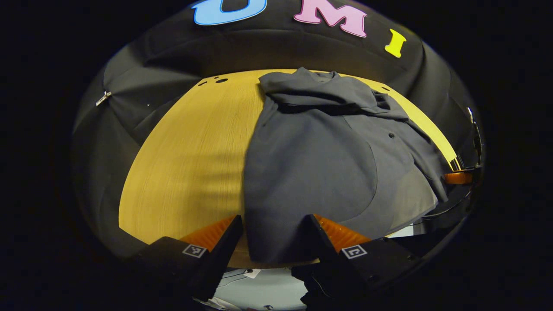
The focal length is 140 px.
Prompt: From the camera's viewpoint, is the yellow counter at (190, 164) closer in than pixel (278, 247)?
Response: Nope.

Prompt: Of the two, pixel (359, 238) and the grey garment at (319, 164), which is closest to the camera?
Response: Pixel (359, 238) sits closer.

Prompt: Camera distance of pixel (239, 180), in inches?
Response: Its depth is about 6.8 inches.

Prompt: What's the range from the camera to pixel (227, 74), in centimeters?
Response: Close to 53.2 centimeters.

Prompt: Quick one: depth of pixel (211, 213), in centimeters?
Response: I'd say 14.4 centimeters.

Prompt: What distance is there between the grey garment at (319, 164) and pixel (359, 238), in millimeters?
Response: It's about 122 millimeters.

